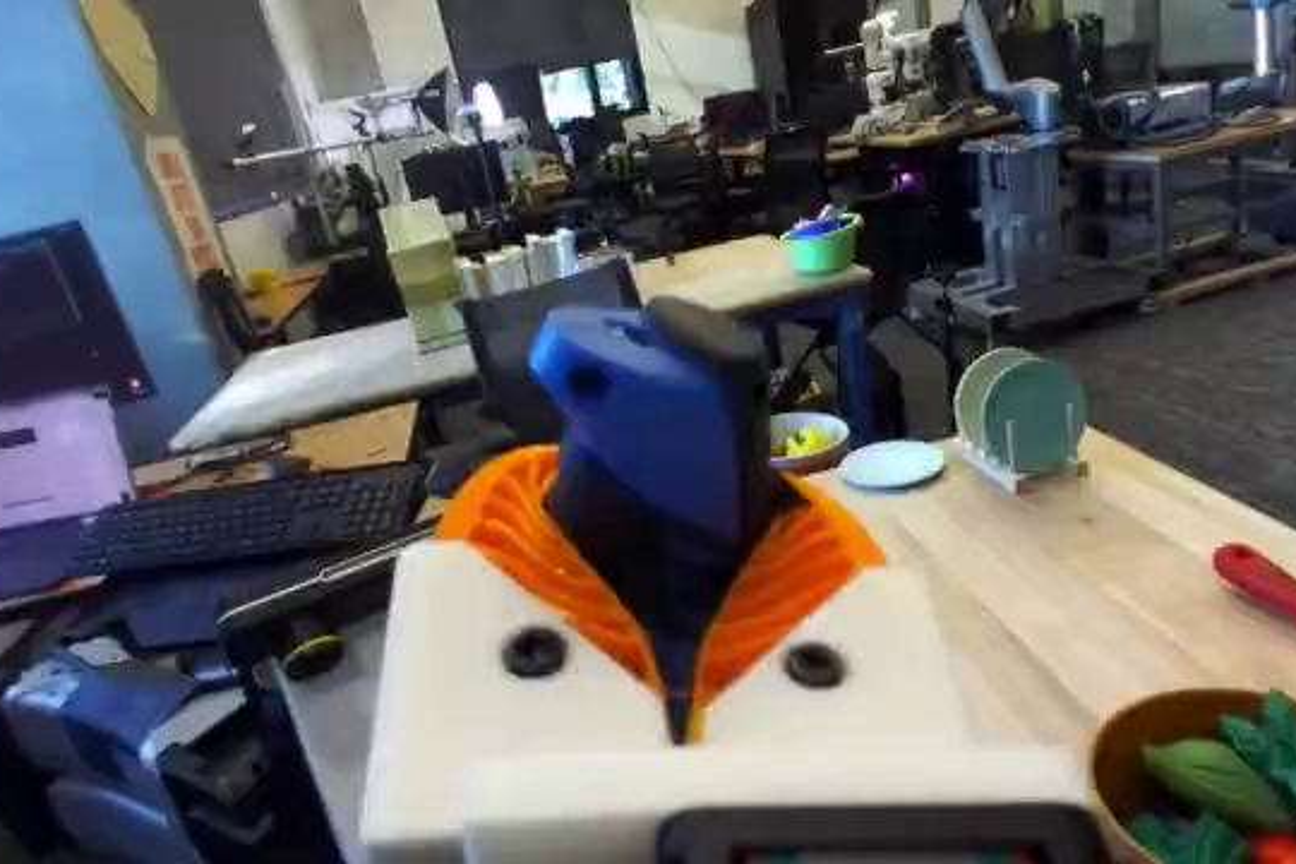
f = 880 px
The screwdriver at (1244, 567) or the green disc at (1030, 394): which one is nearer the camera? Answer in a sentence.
The screwdriver is closest.
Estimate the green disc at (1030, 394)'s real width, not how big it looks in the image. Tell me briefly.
Something like 4.1 inches.
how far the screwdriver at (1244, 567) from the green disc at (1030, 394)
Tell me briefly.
Looks like 10.6 inches.
